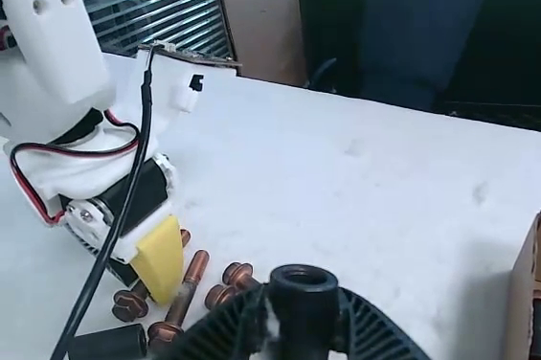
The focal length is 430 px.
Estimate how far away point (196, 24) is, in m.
1.274
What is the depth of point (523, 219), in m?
0.312
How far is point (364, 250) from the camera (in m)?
0.286
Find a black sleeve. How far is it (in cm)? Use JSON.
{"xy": [299, 336], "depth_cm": 12.2}
